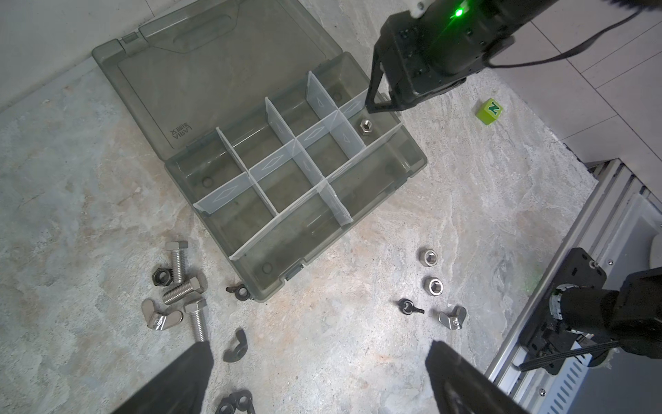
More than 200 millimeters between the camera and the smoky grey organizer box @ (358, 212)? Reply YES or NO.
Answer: YES
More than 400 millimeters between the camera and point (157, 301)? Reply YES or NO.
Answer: NO
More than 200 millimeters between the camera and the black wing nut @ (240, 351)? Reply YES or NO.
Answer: YES
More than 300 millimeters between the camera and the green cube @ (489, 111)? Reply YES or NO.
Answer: YES
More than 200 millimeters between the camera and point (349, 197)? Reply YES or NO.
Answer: YES
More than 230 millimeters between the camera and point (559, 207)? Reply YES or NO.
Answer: YES
